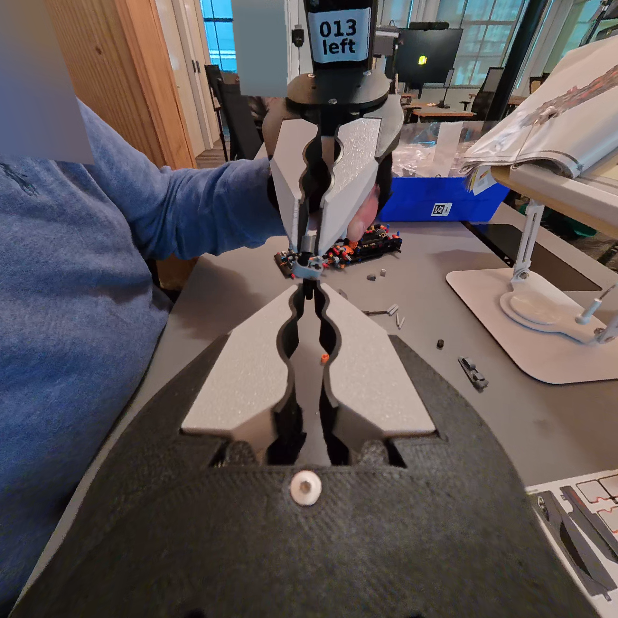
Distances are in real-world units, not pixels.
**Question:** Distance, the spot at pixel <284, 416> to the spot at pixel <421, 29>? Answer in a sentence.
**Answer:** The vector from the spot at pixel <284, 416> to the spot at pixel <421, 29> has a length of 686.1 centimeters.

**Question:** How far is the spot at pixel <595, 364> from me, looking through this camera? Answer in a sentence.
**Answer:** Measured from the camera, the spot at pixel <595, 364> is 31.3 centimeters away.

**Question:** Please report the distance between the lens and the spot at pixel <421, 29>. Answer in a sentence.
**Answer:** The camera sees the spot at pixel <421, 29> at a depth of 448.8 centimeters.

**Question:** Find how much deeper the spot at pixel <399, 127> is than the spot at pixel <284, 416> in this image. Answer in a sentence.
**Answer:** Along the depth axis, the spot at pixel <399, 127> lies beyond the spot at pixel <284, 416> by 8.7 centimeters.

**Question:** Need depth of the spot at pixel <432, 269> from the camera. Answer in a sentence.
**Answer:** From the viewpoint of this photo, the spot at pixel <432, 269> is 47.4 centimeters away.

**Question:** The spot at pixel <492, 327> — depth? Answer in a sentence.
**Answer:** In this image, the depth of the spot at pixel <492, 327> is roughly 35.8 centimeters.

**Question:** Would you say the spot at pixel <451, 393> sits under 4 centimeters away from the camera? Answer yes or no.
**Answer:** no

